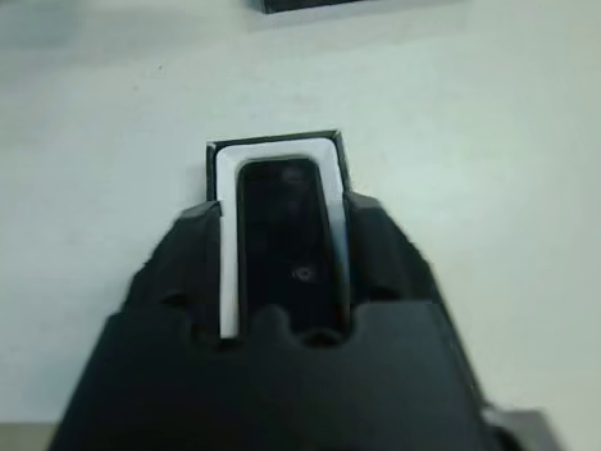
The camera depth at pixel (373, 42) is 18.4 centimetres.
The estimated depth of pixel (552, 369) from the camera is 12.9 centimetres.
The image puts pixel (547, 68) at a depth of 17.9 centimetres.
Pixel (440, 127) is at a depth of 16.6 centimetres.
